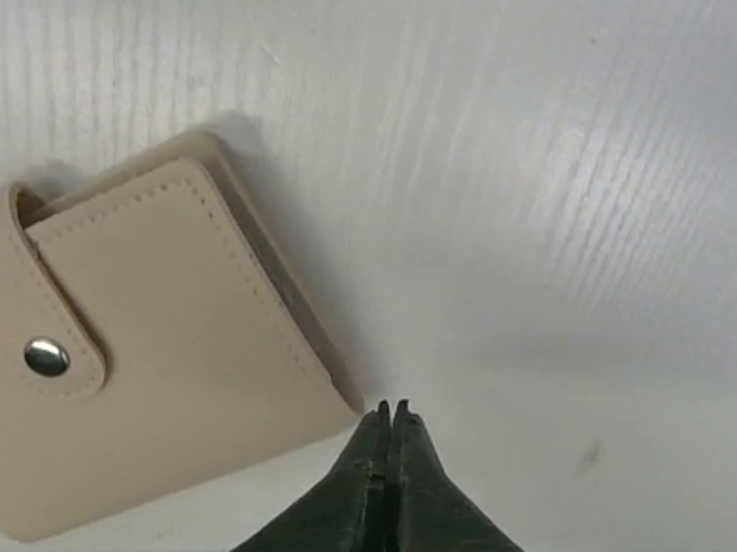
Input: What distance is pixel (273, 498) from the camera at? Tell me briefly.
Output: Roughly 208 mm.
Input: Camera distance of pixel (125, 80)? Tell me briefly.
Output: I'd estimate 160 mm.
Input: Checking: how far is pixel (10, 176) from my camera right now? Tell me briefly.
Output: It's about 171 mm away.
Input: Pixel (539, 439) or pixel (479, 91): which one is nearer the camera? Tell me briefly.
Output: The closer one is pixel (479, 91).
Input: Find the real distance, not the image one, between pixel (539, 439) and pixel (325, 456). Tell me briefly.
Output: I get 58 mm.
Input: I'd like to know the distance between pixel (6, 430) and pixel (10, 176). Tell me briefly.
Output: The distance is about 60 mm.
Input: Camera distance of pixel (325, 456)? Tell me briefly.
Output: Depth: 200 mm.
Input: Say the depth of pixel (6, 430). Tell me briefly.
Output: The depth is 182 mm.
